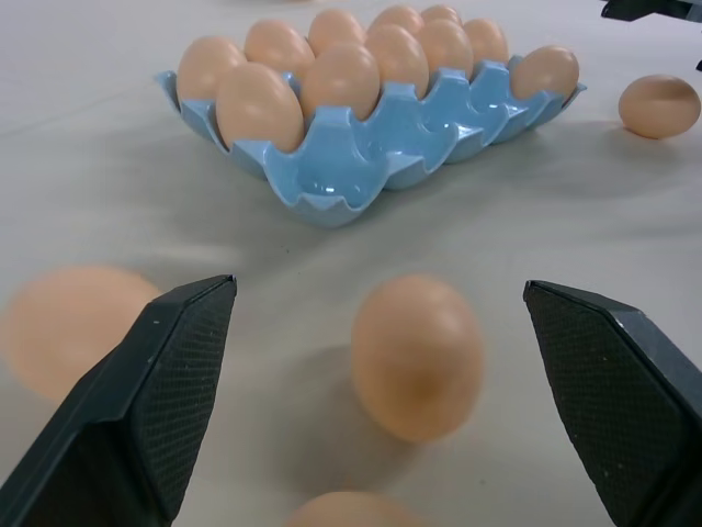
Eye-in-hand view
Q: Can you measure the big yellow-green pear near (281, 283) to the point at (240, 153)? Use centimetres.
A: There isn't a big yellow-green pear in this view.
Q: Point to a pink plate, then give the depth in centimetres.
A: I can't see the pink plate here.
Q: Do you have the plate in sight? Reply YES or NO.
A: NO
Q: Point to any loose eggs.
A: (416, 355)
